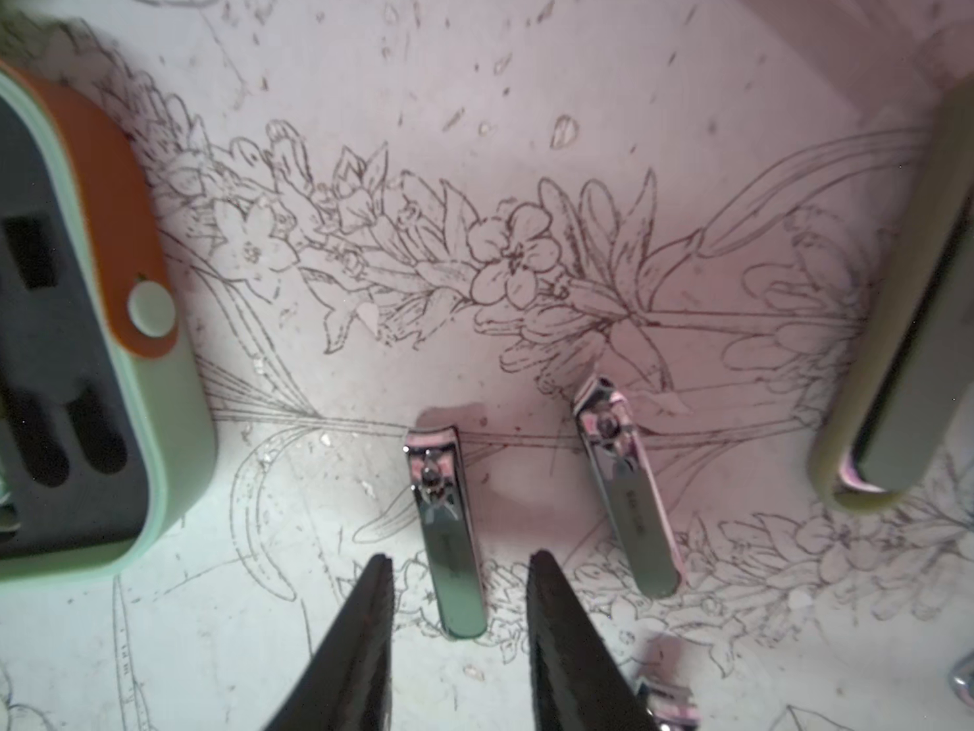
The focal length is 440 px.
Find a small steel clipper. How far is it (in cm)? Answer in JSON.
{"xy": [603, 416], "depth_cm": 9.5}
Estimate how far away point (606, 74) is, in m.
0.09
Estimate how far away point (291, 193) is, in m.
0.10
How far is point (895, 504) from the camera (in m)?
0.10
